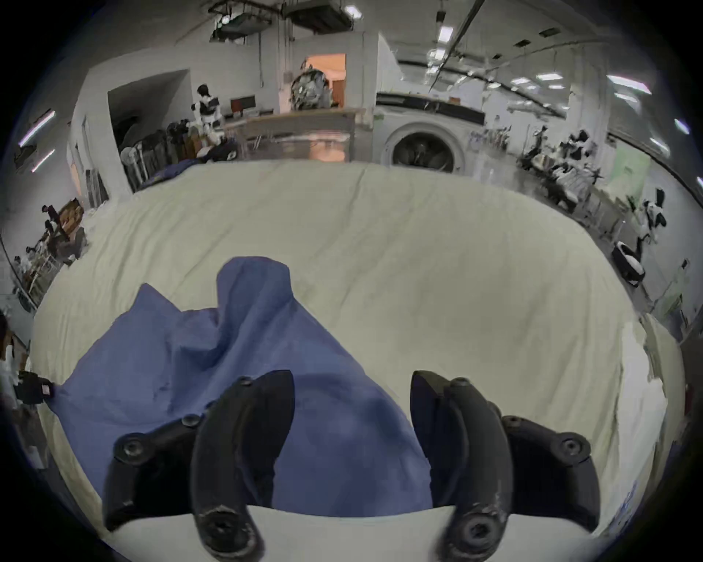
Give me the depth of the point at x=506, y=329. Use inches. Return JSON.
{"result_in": 7.6}
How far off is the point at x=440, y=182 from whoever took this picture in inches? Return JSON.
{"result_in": 18.7}
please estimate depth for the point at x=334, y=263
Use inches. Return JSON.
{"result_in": 10.3}
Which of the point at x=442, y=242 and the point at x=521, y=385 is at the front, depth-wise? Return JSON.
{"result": "point at x=521, y=385"}
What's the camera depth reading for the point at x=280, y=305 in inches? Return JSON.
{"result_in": 8.0}
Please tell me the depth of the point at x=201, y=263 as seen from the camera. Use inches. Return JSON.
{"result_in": 10.4}
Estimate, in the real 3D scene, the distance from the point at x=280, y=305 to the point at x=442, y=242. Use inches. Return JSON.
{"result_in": 9.6}
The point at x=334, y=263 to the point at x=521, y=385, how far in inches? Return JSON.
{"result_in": 10.2}
